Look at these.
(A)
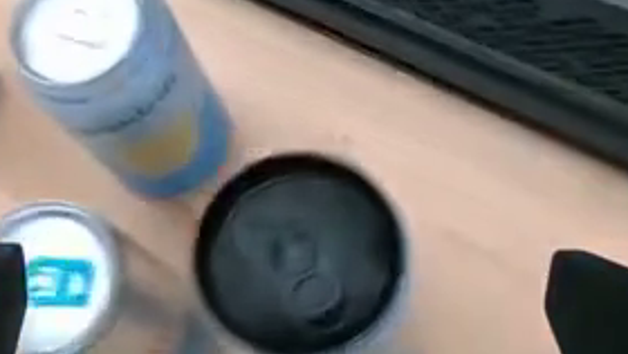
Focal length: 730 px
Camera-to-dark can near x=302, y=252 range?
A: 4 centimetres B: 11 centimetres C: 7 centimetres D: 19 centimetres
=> D
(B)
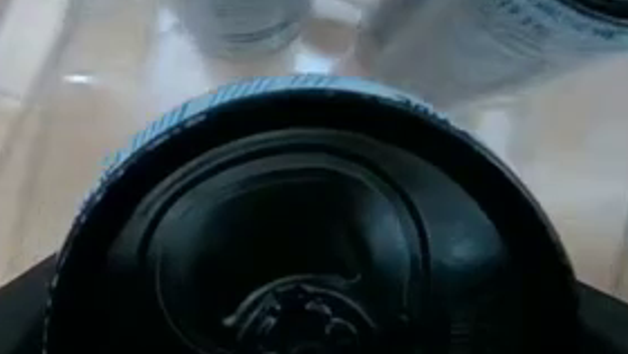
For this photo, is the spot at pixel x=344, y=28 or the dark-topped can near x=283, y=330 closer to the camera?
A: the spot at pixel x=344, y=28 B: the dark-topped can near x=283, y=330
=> B
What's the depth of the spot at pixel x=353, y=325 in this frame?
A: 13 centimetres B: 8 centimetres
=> B
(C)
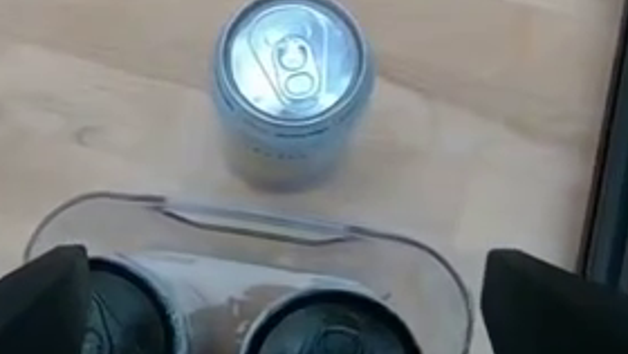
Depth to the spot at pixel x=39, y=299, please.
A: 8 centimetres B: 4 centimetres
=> A
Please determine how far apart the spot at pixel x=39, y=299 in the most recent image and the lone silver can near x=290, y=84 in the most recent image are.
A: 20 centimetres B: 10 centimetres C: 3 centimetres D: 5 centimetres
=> A
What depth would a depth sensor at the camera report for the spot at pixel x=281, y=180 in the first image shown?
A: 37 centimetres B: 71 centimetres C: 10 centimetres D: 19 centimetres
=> D
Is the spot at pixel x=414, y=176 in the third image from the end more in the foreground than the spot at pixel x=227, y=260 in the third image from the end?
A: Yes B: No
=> B
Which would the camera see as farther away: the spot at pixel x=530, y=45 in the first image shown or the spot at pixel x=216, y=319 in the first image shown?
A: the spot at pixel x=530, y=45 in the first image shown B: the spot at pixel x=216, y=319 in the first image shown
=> A
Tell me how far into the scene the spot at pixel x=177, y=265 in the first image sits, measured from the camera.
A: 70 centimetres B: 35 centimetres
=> B
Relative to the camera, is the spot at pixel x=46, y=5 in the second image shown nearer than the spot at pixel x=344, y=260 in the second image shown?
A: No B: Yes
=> A
